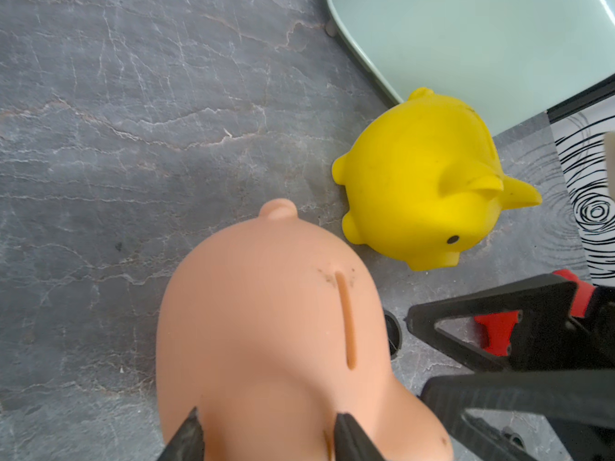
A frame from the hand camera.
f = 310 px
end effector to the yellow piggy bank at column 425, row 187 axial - 13 centimeters.
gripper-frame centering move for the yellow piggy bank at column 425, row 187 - 10 centimeters right; 3 centimeters up.
